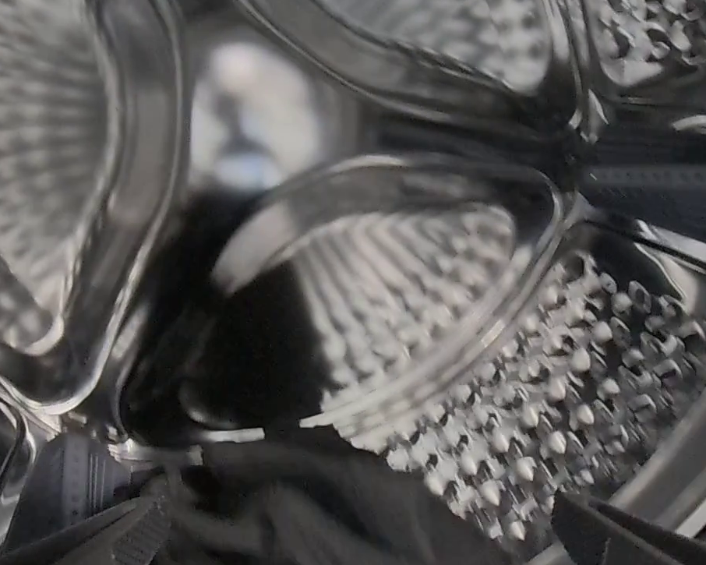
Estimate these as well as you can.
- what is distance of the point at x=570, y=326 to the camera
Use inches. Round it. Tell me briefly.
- Somewhere near 11 in.
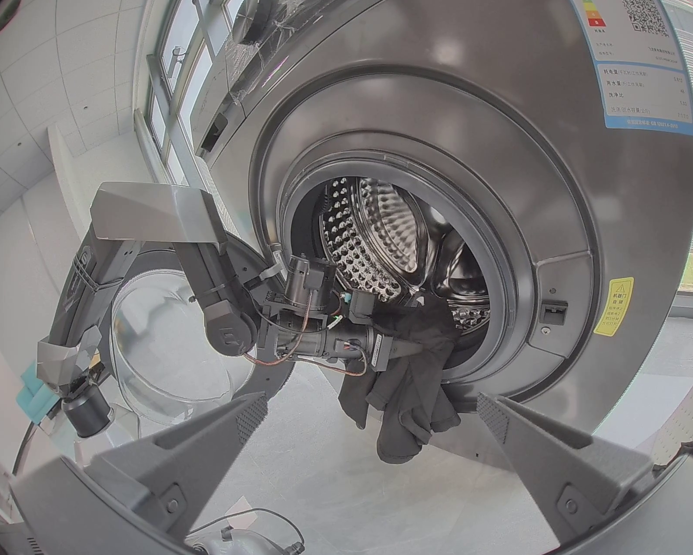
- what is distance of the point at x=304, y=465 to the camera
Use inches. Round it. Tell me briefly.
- Somewhere near 20 in.
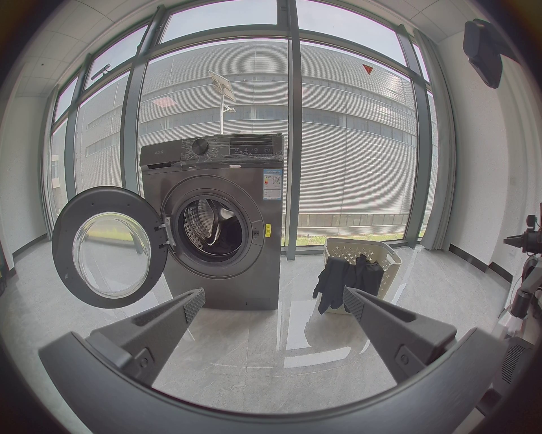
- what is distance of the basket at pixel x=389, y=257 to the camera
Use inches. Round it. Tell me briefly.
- Somewhere near 25 in.
